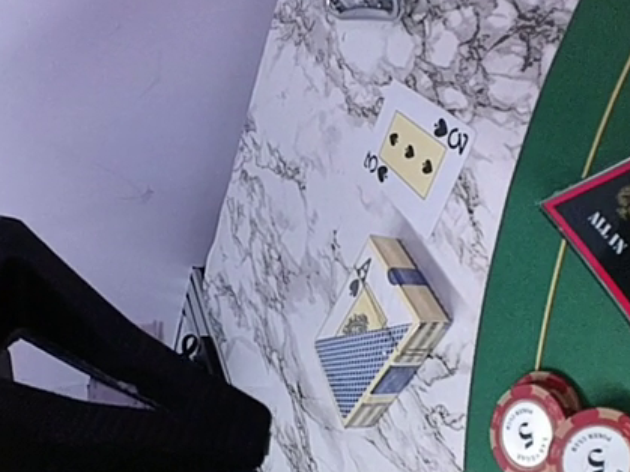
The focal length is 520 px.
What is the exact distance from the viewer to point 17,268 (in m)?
0.096

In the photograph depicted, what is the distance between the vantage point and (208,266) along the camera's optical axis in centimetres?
62.2

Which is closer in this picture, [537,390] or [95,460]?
[95,460]

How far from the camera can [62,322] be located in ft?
0.314

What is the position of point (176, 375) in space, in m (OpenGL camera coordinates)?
(-0.025, -0.025, -0.090)

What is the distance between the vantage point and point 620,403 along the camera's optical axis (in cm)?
15.6

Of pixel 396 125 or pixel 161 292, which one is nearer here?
pixel 396 125

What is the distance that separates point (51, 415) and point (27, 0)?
1.703 feet

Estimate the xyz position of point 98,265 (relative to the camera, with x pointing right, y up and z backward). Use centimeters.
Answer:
(-27.9, -3.7, -62.8)

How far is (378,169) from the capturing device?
317 millimetres

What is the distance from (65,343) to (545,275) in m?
0.176

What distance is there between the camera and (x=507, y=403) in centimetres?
19.2

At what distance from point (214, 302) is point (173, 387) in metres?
0.509

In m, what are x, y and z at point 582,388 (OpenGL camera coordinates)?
(0.101, -0.056, -0.172)

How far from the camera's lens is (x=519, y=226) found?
212 mm

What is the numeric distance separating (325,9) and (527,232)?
279mm

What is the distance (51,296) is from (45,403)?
1.32 inches

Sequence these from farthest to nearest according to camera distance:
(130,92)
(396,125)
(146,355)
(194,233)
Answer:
(194,233) → (130,92) → (396,125) → (146,355)

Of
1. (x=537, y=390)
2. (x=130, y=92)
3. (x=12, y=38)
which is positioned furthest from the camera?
(x=130, y=92)

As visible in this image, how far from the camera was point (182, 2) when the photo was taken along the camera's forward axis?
49.9 cm

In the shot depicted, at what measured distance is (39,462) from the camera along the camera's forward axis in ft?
0.211

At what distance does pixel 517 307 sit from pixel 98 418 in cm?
18.1
